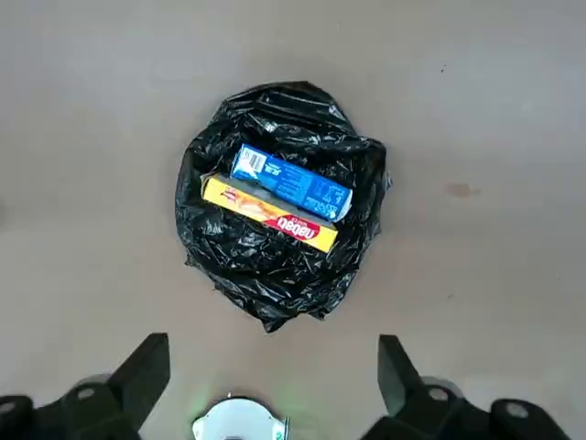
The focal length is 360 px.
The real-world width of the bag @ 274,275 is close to 32.6 centimeters.
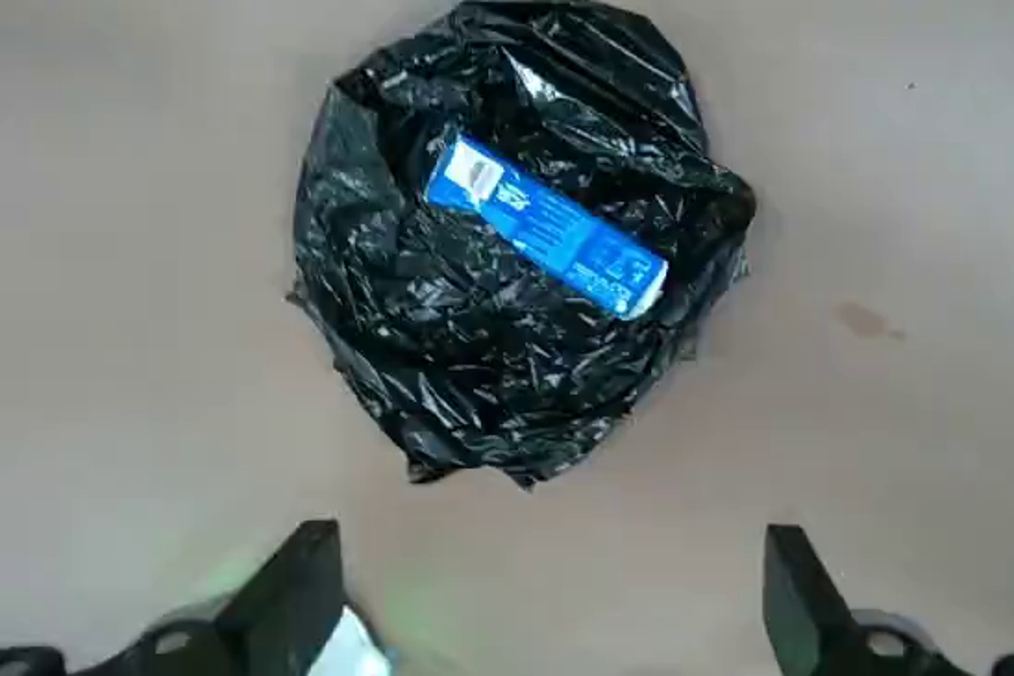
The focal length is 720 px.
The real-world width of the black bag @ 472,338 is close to 33.1 centimeters.
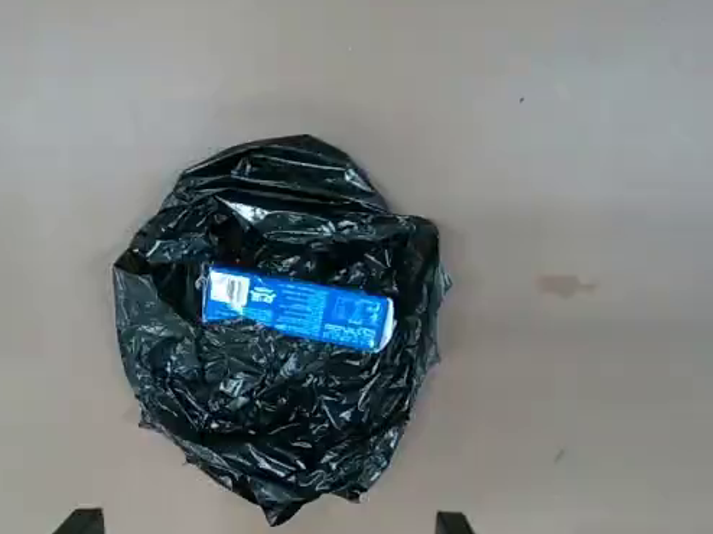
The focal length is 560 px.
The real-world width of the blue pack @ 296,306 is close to 5.3 centimeters.
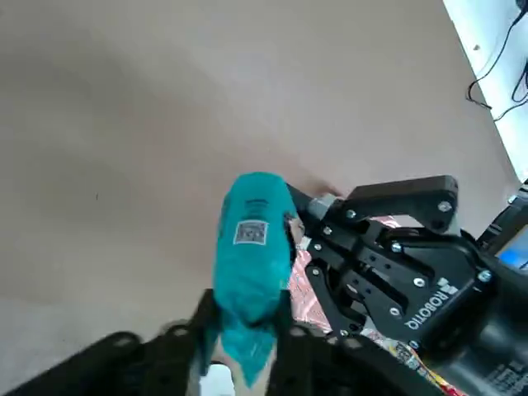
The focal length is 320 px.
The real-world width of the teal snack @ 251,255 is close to 3.3 centimeters.
